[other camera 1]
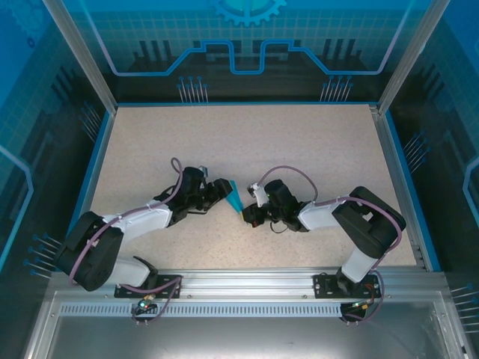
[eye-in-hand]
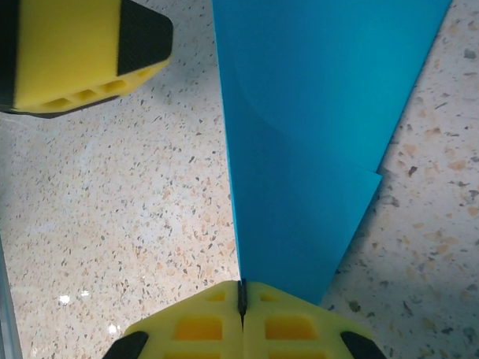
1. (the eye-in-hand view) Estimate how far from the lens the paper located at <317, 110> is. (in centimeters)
It's 11.8 centimetres away.
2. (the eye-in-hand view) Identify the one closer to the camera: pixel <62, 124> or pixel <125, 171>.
It looks like pixel <125, 171> is nearer.
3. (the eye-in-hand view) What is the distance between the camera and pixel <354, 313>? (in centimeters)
Close to 10.0 centimetres.
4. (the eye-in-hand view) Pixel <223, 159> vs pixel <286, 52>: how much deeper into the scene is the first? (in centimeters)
2.6 centimetres more distance.
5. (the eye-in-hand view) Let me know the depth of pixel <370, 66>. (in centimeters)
11.5 centimetres, roughly.
